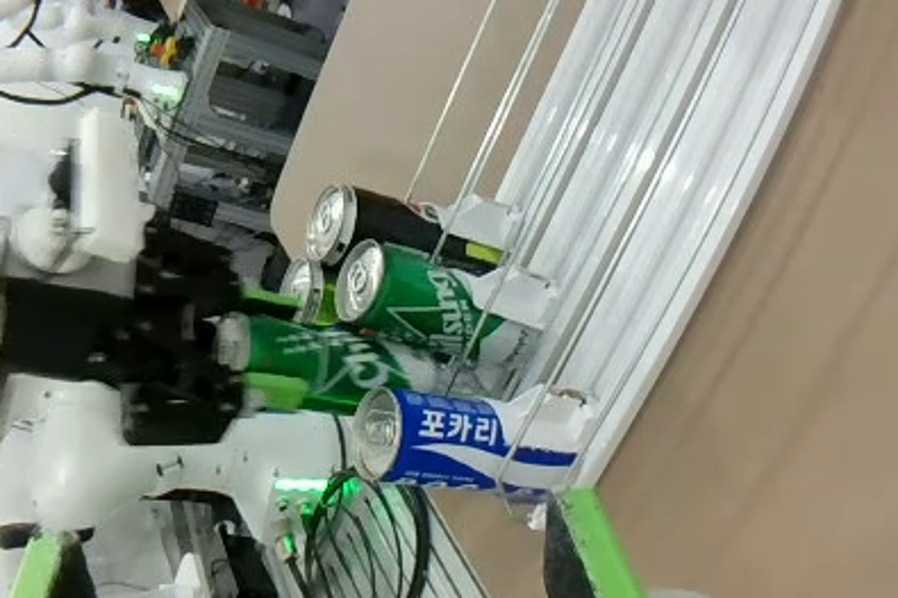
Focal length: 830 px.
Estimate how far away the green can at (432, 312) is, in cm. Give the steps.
Actual span: about 5.2 cm
Opposite edges: (419, 346), (451, 268)
Span in pixels = sqrt((451 - 419)^2 + (346 - 268)^2) = 84 px
Distance from the camera = focal length * actual span / span in pixels = 830 * 5.2 / 84 = 51.4 cm
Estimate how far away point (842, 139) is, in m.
0.375
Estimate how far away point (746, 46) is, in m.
0.433
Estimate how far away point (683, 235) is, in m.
0.454
